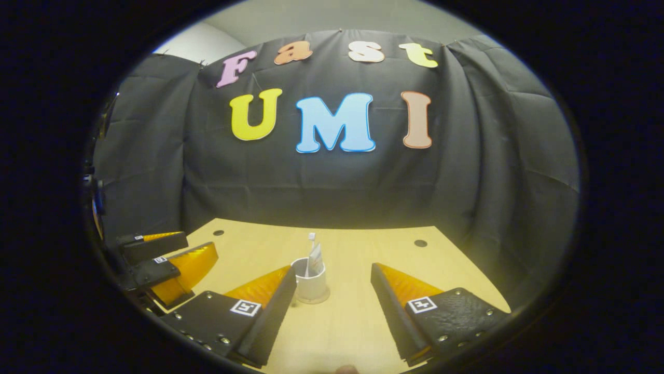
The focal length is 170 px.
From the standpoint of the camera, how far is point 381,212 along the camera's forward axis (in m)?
0.769

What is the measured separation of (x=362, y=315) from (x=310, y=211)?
1.964ft

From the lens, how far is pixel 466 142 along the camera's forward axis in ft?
1.889

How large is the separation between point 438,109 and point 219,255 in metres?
1.179

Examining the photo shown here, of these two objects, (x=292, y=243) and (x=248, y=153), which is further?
(x=248, y=153)

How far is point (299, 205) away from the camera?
0.804 metres

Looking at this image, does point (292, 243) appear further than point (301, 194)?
No

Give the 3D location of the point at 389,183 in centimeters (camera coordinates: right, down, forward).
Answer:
(26.1, -4.2, 73.1)

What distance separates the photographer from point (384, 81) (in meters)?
0.609

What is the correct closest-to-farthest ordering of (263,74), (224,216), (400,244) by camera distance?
(400,244), (263,74), (224,216)

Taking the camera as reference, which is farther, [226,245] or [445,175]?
[445,175]

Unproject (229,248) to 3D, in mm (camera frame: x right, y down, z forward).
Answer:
(-385, 239, 508)

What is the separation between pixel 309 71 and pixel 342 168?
59.8 cm

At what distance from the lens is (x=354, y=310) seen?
28.6 centimetres

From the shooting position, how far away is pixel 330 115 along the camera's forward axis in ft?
2.238

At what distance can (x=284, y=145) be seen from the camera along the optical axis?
738mm

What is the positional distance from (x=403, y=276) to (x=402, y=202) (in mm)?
690

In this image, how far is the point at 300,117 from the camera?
69.8 cm

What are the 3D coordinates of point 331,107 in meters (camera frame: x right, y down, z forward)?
(-0.001, -0.433, 0.673)

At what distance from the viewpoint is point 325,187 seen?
0.769m

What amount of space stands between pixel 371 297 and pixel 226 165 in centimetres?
92.7

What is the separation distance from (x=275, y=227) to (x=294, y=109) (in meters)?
0.630

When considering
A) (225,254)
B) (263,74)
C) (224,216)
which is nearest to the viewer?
(225,254)
